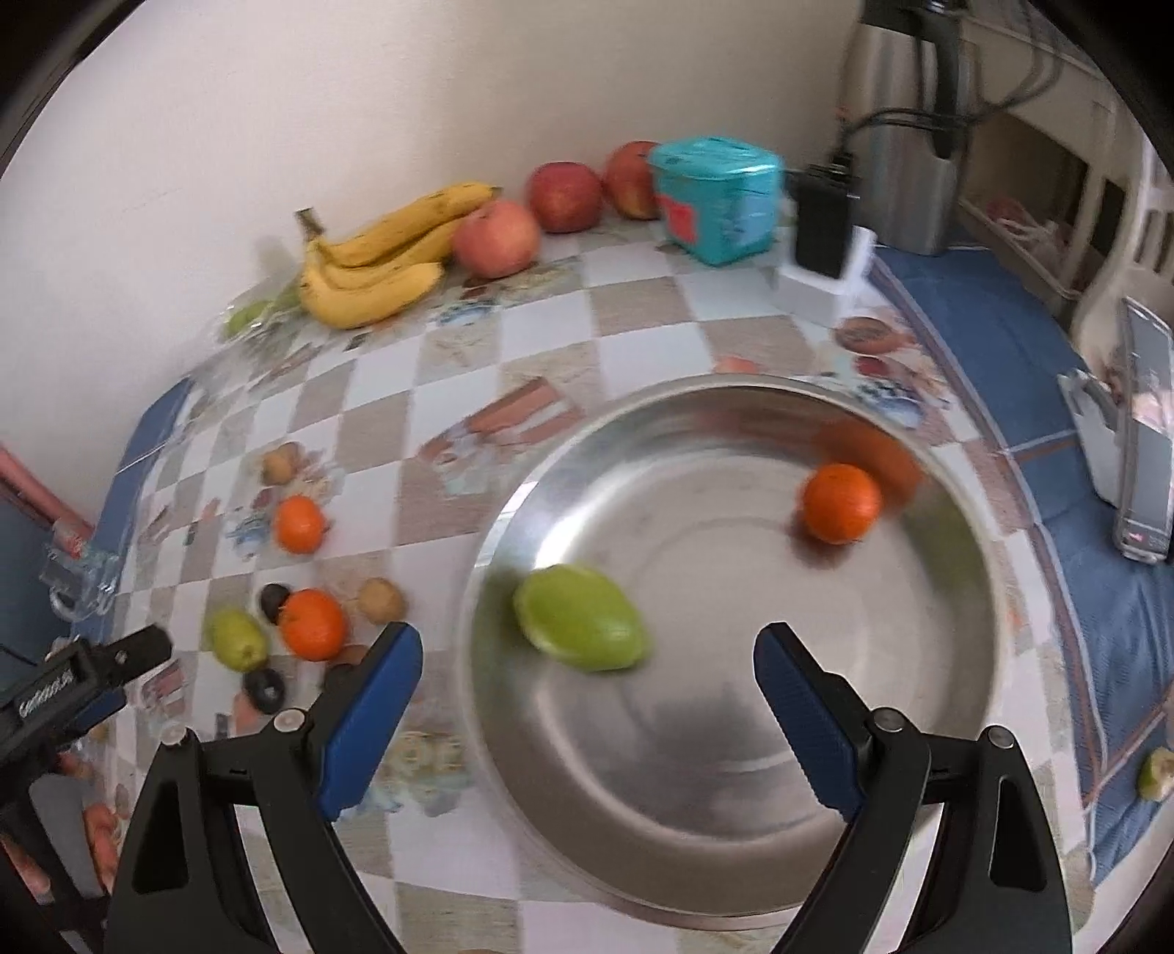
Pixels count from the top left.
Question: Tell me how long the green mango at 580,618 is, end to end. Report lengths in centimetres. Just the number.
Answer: 5.9

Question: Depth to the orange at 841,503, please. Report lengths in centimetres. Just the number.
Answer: 16.5

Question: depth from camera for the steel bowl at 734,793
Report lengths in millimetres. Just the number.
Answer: 146

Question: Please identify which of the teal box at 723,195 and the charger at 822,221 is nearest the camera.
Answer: charger

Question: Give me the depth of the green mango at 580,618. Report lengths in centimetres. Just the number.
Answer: 16.3

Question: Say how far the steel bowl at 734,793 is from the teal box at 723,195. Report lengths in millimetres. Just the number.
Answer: 339

